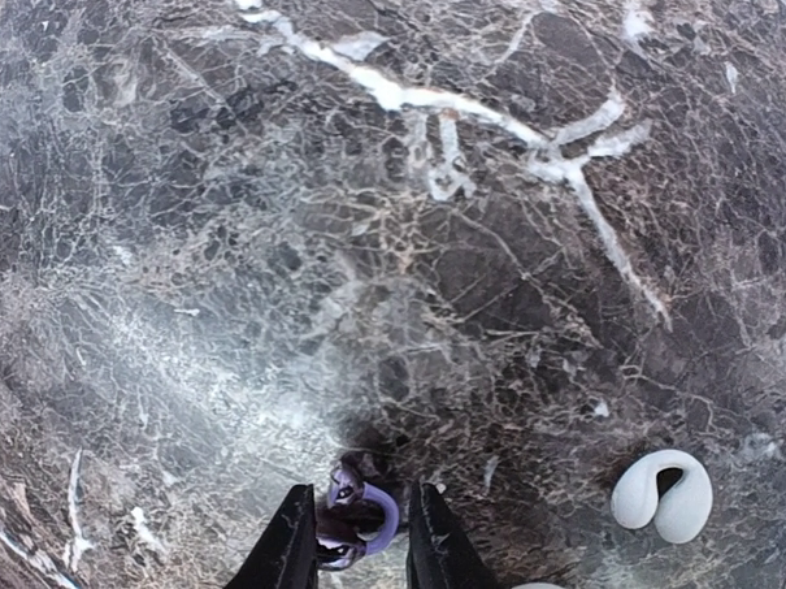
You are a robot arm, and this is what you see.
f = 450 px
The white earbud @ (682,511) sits 81mm from the gripper's fingertips.
